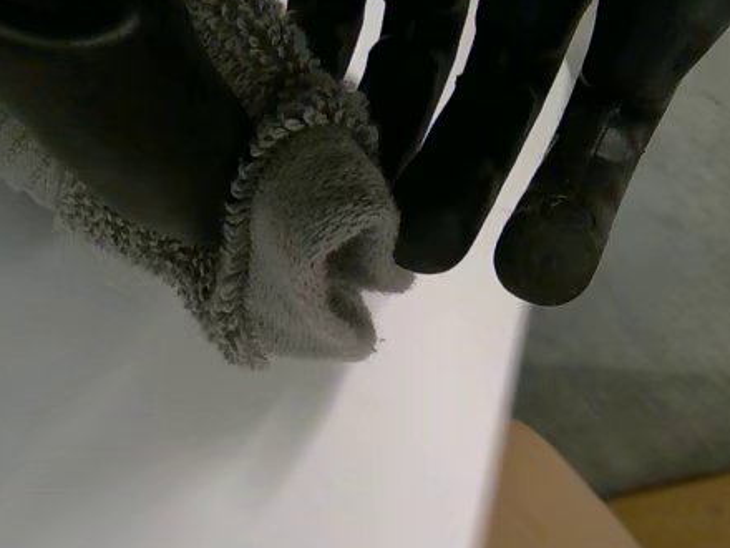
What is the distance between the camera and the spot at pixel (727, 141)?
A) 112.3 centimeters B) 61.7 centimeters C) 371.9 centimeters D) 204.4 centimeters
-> B
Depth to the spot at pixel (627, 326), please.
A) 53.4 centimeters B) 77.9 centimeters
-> B
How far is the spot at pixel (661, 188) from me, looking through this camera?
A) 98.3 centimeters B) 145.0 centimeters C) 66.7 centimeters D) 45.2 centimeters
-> C
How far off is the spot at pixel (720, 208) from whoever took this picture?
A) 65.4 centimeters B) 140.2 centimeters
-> A
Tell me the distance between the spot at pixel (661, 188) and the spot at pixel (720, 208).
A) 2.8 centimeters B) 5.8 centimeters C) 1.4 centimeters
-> B
